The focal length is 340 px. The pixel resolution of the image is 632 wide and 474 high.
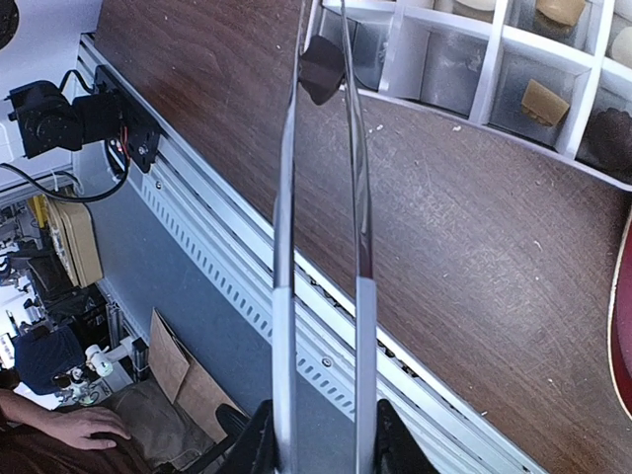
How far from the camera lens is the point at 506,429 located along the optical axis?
8.97 inches

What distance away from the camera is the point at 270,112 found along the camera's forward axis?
251 mm

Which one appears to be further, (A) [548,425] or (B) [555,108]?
(A) [548,425]

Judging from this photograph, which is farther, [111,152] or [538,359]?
[111,152]

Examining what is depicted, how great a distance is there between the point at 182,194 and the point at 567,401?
0.420m

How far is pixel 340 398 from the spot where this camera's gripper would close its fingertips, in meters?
0.258

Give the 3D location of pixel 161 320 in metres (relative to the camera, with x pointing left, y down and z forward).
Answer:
(0.265, 0.142, 0.502)

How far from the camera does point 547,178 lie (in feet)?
0.525

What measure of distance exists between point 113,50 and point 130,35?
0.197 ft

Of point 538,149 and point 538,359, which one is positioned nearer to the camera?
point 538,149

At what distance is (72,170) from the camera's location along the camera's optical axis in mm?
561

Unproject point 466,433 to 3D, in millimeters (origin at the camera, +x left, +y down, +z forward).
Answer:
(-134, 183, 252)

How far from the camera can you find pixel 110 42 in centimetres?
35.4

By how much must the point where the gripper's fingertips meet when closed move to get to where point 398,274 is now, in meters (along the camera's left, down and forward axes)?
(-0.055, -0.026, 0.147)

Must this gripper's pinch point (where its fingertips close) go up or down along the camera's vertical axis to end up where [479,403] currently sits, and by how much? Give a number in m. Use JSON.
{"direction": "down", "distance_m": 0.087}

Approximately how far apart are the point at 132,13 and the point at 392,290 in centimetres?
43.2

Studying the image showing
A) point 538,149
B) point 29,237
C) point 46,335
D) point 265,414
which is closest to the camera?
point 265,414

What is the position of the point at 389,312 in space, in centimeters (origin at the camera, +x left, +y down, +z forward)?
(-5.4, 6.1, 25.5)

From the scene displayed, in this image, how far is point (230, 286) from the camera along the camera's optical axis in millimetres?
355

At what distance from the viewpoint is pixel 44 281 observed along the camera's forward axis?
2045 millimetres

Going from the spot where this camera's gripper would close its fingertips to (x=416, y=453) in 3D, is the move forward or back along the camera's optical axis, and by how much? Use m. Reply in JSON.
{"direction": "back", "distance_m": 0.031}

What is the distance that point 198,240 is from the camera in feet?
1.182

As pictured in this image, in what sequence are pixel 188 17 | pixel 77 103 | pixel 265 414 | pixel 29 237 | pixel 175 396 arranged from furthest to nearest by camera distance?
pixel 29 237 → pixel 175 396 → pixel 77 103 → pixel 188 17 → pixel 265 414

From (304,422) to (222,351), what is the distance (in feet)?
0.471

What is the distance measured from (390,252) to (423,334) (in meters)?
0.071

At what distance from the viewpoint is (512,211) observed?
17.9cm

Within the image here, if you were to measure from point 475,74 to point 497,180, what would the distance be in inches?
2.48
